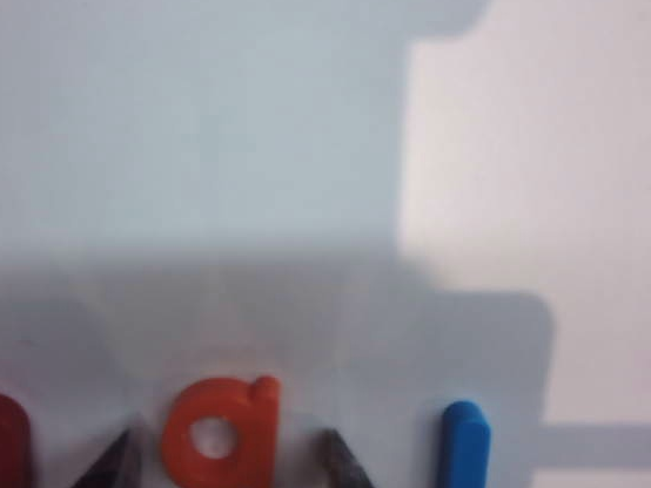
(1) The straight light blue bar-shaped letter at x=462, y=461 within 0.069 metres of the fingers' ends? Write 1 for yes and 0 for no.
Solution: 1
